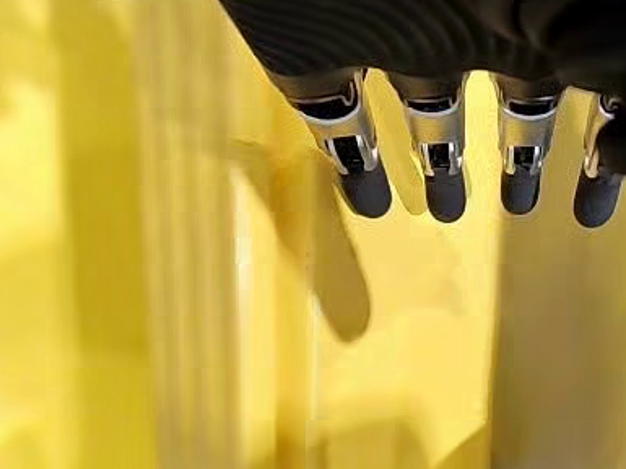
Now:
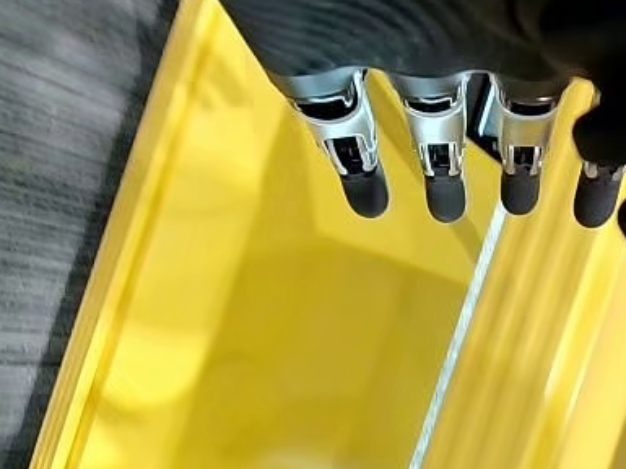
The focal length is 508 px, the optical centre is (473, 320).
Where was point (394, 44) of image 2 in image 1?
on the gripper
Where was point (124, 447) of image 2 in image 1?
[5, 378]
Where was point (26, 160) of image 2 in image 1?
out of view
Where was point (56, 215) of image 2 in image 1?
out of view
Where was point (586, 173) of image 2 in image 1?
on the gripper
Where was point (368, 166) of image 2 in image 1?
on the gripper
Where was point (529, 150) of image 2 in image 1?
on the gripper
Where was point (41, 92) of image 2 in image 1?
out of view
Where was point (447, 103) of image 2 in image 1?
on the gripper
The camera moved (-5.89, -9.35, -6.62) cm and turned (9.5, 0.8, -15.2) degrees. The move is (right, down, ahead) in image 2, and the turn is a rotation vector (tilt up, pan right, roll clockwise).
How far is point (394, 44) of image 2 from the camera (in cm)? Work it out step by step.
Same point in image 1: it moves with the camera, so can't triangulate
Estimated depth ≈ 8.5 cm
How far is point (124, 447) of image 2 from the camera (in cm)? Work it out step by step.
Same point in image 1: (5, 378)
Lens distortion: small
Corrected for the turn = (5, 378) rotated by (-9.5, -0.8, 15.2) degrees = (-24, 335)
Shift in x = -24 - 124 = -148 px
Pixels from centre = -24 - 473 = -497 px
Depth = (focal length * move right - pixels from centre * move ahead) / shift = (508 * (-5.89) - (-497) * (-6.62)) / (-148) = (-2992.12 - 3290.14) / (-148) = -6282.26 / (-148) = 42.4 cm
